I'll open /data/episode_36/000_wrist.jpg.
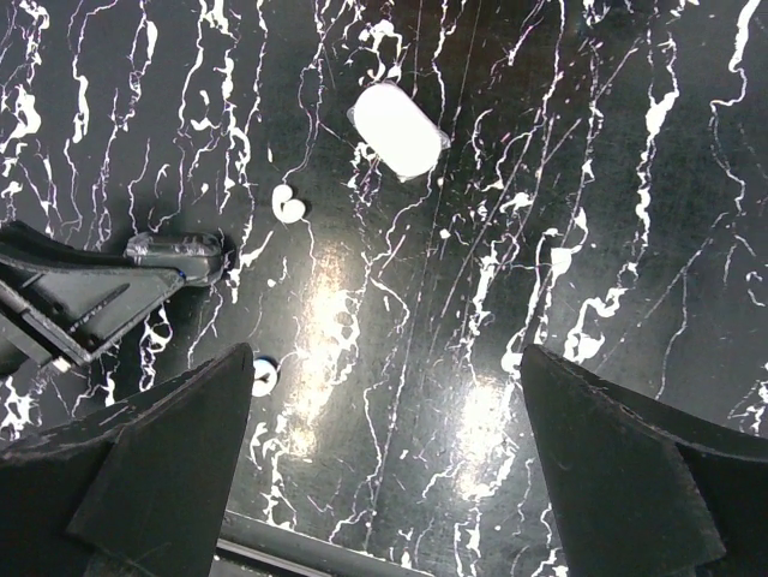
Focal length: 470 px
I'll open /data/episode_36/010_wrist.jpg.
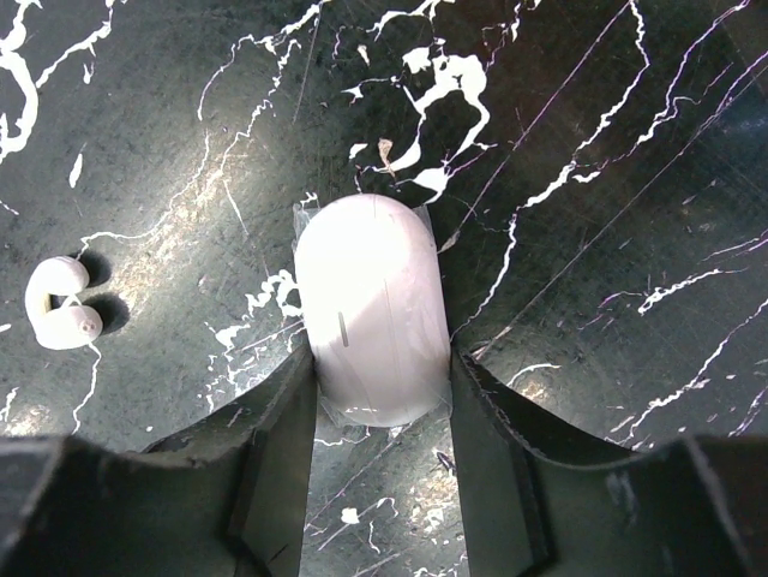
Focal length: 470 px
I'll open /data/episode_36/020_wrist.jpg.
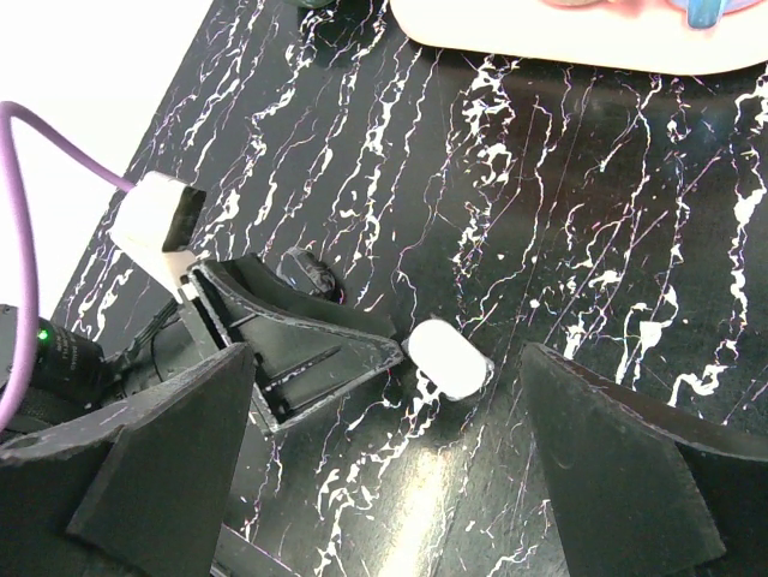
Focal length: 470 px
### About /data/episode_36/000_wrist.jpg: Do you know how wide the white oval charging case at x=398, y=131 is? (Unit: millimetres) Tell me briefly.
roughly 40 mm

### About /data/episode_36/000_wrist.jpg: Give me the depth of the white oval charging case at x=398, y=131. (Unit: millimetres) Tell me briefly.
It's 309 mm away.

